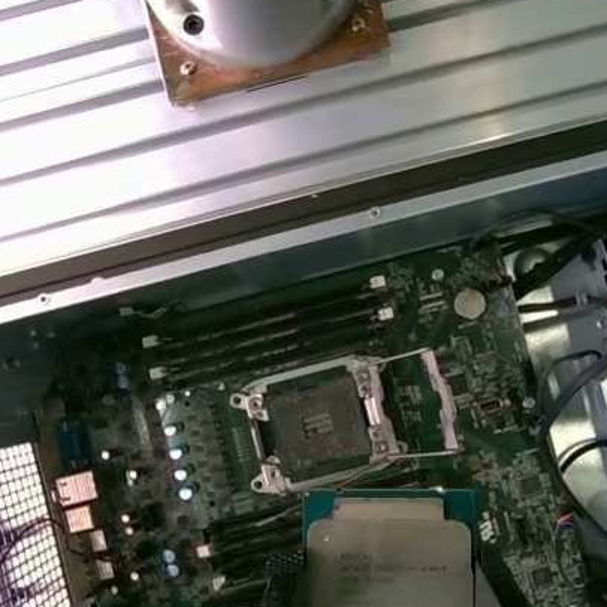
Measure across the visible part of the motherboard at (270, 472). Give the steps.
Physical size ≈ 28.4 cm
Endpoints: (82, 508), (531, 423)
Size in the image = √((531 - 82)² + (508 - 423)²) = 457 px
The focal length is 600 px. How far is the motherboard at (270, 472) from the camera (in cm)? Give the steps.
Distance from the camera = focal length · physical size / size in the image = 600 · 28.4 / 457 = 37.3 cm
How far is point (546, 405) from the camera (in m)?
0.389
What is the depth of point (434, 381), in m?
0.332
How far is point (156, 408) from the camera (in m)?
0.384
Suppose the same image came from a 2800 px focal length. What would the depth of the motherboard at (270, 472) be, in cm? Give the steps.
Distance from the camera = focal length · physical size / size in the image = 2800 · 28.4 / 457 = 174.0 cm
